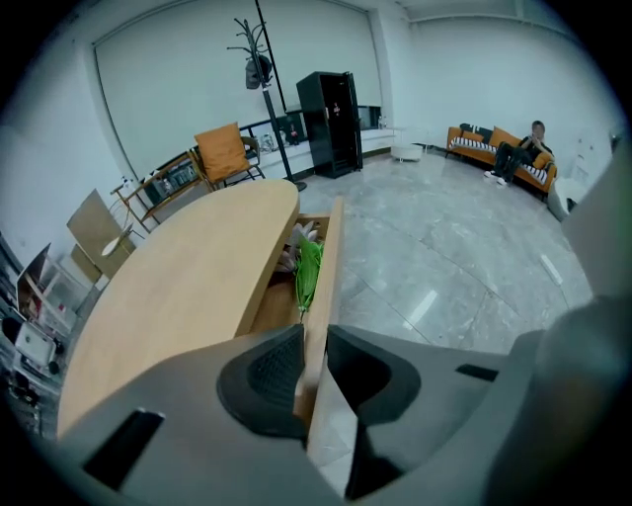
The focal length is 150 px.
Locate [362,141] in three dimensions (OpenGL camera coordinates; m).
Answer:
(0.684, 1.587, -1.777)

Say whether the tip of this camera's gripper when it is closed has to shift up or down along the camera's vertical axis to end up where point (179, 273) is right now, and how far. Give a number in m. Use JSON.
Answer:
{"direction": "up", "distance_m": 0.029}

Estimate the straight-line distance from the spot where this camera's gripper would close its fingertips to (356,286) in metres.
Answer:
0.516

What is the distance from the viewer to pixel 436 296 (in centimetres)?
47.9

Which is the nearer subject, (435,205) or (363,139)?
(435,205)

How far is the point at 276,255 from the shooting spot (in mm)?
147

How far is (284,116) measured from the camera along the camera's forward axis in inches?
51.07

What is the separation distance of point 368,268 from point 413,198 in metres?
0.800

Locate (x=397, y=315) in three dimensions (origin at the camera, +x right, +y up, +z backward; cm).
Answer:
(29.6, -22.3, -47.3)

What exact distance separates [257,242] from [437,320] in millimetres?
623

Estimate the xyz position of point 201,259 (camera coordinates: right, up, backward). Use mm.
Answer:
(-136, -7, -156)

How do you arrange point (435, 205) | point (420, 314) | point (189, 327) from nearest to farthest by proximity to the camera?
1. point (189, 327)
2. point (420, 314)
3. point (435, 205)

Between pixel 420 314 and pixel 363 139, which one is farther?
pixel 363 139

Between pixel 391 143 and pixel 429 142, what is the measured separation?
1.102 m

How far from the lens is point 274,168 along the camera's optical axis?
1448 millimetres

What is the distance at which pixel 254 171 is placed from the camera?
1.365 meters

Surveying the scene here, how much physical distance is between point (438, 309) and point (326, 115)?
163.3 cm

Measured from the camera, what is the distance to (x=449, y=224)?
72.9 centimetres

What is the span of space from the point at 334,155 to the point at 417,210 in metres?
1.051

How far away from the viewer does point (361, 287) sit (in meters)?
0.584

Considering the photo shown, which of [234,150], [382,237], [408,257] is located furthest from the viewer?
[234,150]

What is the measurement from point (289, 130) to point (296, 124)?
133mm

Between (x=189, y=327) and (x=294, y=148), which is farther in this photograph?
(x=294, y=148)

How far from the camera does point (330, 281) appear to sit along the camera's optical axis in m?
0.129

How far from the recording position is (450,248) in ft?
2.011

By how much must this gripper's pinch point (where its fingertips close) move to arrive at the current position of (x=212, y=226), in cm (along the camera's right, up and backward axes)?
(-17.3, 9.7, -10.3)

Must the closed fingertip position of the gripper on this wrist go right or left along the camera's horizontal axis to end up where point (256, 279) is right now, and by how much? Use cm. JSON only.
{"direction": "left", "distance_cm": 5.6}
